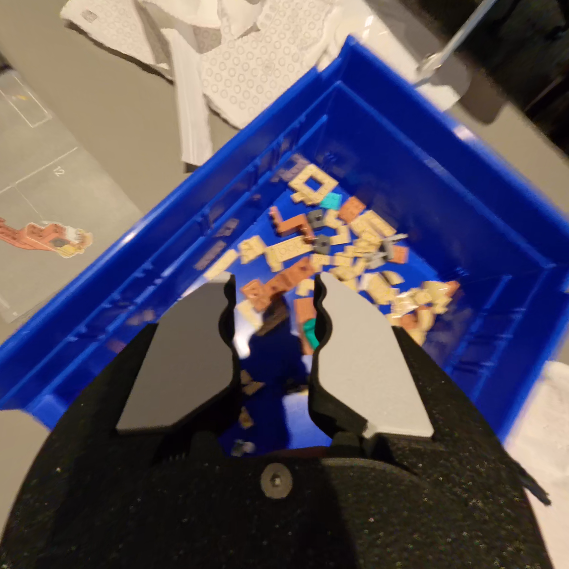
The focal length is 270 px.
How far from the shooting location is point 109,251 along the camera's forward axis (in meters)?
0.125

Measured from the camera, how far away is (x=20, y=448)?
0.183m

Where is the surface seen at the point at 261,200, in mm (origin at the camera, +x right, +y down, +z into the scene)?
(-20, -69, 225)

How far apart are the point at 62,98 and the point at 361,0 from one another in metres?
0.327

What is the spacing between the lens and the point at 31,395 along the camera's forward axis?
5.59 inches

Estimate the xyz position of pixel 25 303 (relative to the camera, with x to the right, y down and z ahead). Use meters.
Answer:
(-0.199, 0.015, 0.199)

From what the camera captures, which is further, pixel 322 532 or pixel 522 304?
pixel 522 304

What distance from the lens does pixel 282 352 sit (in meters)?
0.227

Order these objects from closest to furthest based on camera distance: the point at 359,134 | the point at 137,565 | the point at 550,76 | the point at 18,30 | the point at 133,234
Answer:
1. the point at 137,565
2. the point at 133,234
3. the point at 359,134
4. the point at 18,30
5. the point at 550,76

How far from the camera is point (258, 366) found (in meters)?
0.221

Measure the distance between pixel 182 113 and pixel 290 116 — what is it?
10.4 cm

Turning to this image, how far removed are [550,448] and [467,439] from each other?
22.6 centimetres

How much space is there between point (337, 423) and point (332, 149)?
0.764 feet

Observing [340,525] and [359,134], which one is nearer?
[340,525]

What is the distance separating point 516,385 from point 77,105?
0.393 meters

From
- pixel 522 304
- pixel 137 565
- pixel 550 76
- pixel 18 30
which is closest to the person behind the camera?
pixel 137 565

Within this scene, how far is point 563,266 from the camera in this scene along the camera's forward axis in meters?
0.189

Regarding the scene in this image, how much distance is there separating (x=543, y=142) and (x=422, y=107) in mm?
266

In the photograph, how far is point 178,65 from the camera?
221mm

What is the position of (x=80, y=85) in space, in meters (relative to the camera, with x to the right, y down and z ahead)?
(-0.187, -0.180, 0.247)

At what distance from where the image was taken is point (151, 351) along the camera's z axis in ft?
0.259

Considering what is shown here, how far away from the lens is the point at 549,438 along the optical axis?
205mm
